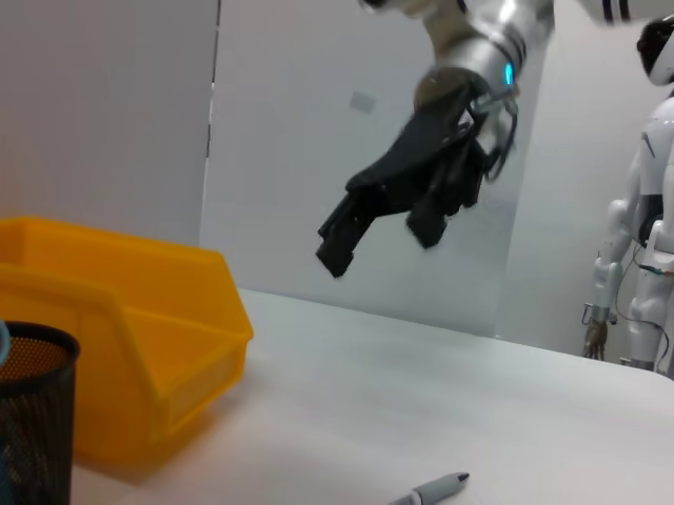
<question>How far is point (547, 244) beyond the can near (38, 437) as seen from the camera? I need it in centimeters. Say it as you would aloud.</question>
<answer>Two hundred seventeen centimetres.</answer>
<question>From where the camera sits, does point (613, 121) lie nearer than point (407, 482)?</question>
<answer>No.</answer>
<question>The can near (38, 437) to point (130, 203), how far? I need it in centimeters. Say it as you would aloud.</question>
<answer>Forty-three centimetres.</answer>
